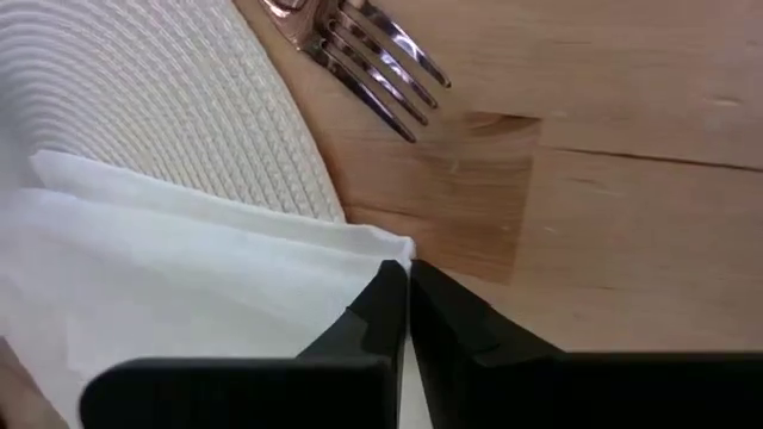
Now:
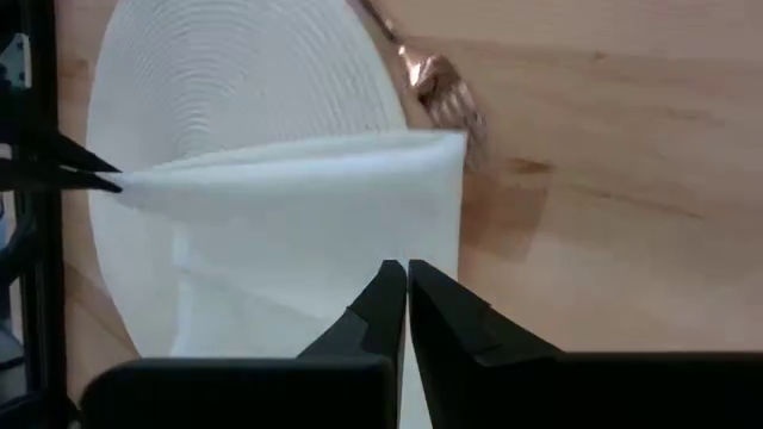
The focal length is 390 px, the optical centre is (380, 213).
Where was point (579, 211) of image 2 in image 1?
[594, 193]
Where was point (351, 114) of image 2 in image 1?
[212, 82]
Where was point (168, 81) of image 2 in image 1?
out of view
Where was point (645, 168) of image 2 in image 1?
[715, 99]
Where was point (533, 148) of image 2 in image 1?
[499, 92]
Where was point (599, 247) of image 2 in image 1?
[633, 250]
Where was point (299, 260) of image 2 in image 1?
[198, 302]
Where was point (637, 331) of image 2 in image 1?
hidden
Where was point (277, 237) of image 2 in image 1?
[162, 274]
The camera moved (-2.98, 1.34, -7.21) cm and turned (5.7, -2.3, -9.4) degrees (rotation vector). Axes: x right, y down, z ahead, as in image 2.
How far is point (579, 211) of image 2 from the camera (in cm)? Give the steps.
Match in image 1: (594, 193)
Lens distortion: small
With the camera's turn undone = (594, 193) rotated by (-5.7, 2.3, 9.4) degrees = (613, 269)
Disparity in y = 269 − 211 = 58 px
Pixels from centre = 269 − 213 = 56 px
Depth = (focal length × move down − pixels from centre × move ahead) ÷ disparity = (390 × 1.34 − 56 × (-7.21)) ÷ 58 = (522.6 − (-403.76)) ÷ 58 = 926.36 ÷ 58 = 16.0 cm
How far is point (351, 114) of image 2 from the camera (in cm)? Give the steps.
Match in image 1: (212, 82)
Lens distortion: small
With the camera's turn undone = (212, 82) rotated by (-5.7, 2.3, 9.4) degrees = (254, 102)
Disparity in x = 254 − 351 = -97 px
Pixels from centre = 254 − 380 = -126 px
Depth = (focal length × move right − pixels from centre × move ahead) ÷ disparity = (390 × (-2.98) − (-126) × (-7.21)) ÷ (-97) = (-1162.2 − 908.46) ÷ (-97) = -2070.66 ÷ (-97) = 21.3 cm
